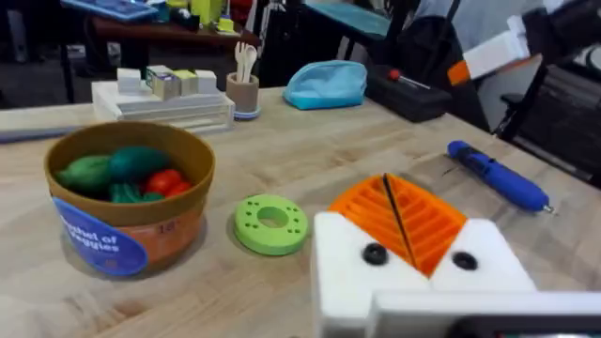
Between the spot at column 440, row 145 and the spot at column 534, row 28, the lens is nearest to the spot at column 534, row 28.
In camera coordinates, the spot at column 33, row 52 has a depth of 101.3 inches.
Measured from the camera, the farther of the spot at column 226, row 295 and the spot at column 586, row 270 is the spot at column 586, row 270.
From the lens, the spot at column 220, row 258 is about 14.1 inches away.
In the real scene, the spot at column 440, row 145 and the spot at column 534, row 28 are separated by 15.2 inches, point to point.
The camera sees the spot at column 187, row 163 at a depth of 14.8 inches.
